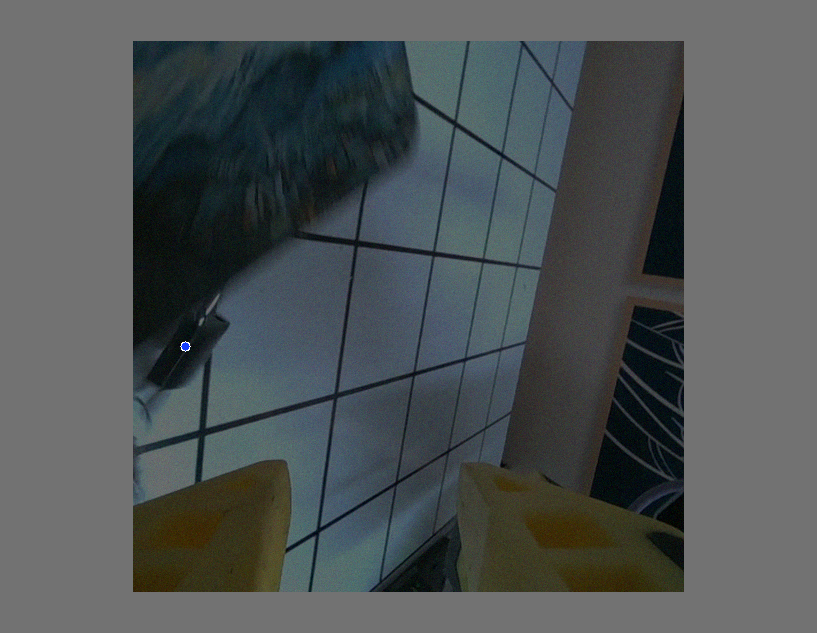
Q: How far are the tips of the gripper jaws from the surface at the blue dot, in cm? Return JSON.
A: {"result_cm": 13.2}
